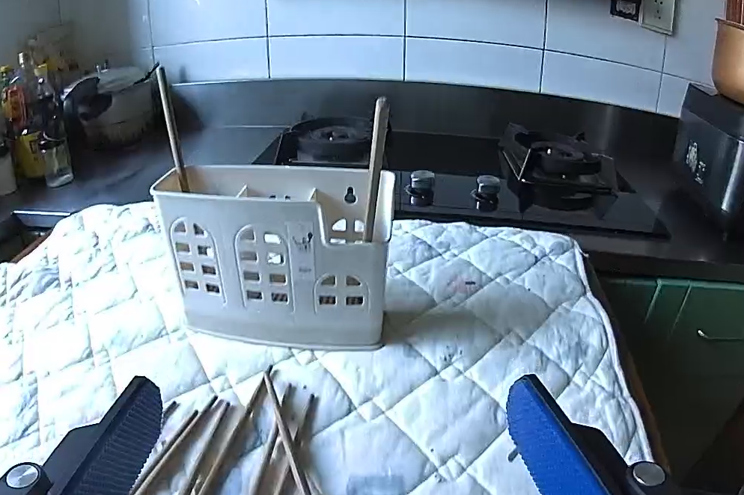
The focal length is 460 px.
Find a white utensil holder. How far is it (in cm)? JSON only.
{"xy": [276, 258], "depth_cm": 35.9}
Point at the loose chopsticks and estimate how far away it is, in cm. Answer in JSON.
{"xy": [254, 490], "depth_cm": 27.1}
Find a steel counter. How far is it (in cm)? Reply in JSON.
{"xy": [123, 185], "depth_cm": 82.3}
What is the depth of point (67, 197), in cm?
78.5
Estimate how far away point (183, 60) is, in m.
1.083
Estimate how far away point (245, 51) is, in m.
1.048
